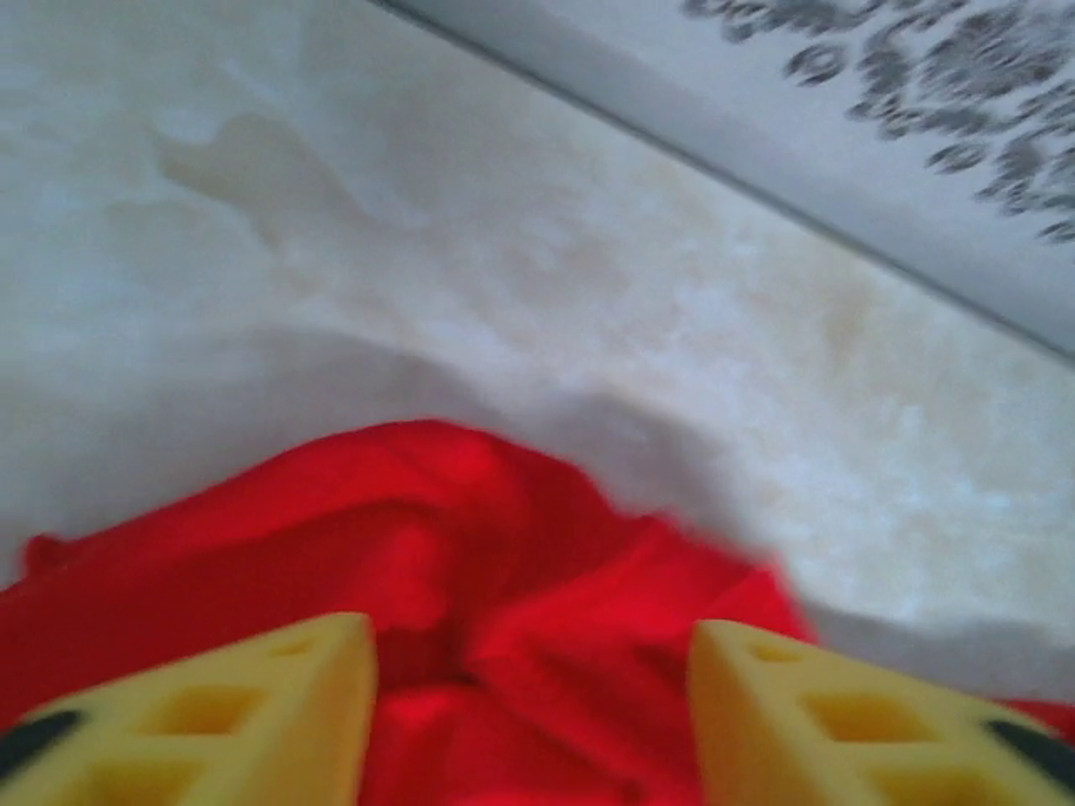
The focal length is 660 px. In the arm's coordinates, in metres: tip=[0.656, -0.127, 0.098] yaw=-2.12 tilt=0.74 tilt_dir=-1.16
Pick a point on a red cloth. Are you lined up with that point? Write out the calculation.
Red cloth: at (531, 608)
Spot straight below the gripper: (413, 597)
Offset right in the picture ≈ 0.027 m
Offset up in the picture ≈ -0.004 m
Picture right, in the arm's axes = (cos(yaw), sin(yaw)) = (cos(-2.12), sin(-2.12)) = (-0.522, -0.853)
Picture up, in the arm's axes = (-sin(yaw), cos(yaw)) = (0.853, -0.522)
Move = offset right × picture right + offset up × picture up = 0.027 × (-0.522, -0.853) + (-0.004) × (0.853, -0.522) = (-0.018, -0.021) m
New position = tip + move = (0.656, -0.127) + (-0.018, -0.021) = (0.638, -0.148) m
Distance to move = √((-0.018)² + (-0.021)²) = 0.028 m
Lined up (within 0.02 m)? 0.028 ≥ 0.02, so no
